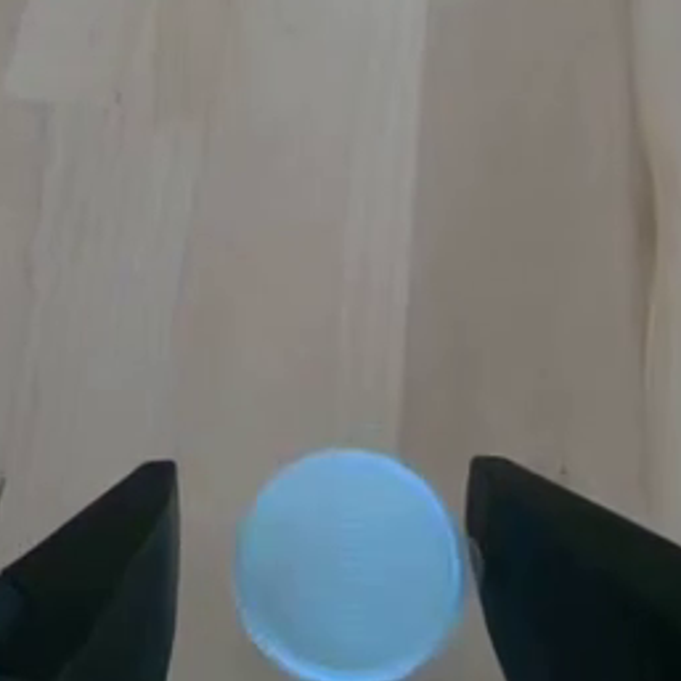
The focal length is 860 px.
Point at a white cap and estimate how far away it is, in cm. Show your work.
Position in the image: (348, 557)
Edge pixels: (237, 569), (462, 569)
Size in the image = 462 - 237 = 225 px
Actual size: about 2.6 cm
Depth = focal length * actual size / size in the image = 860 * 2.6 / 225 = 9.9 cm
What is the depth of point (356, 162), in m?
0.189
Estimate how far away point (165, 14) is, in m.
0.203
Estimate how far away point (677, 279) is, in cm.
17.9
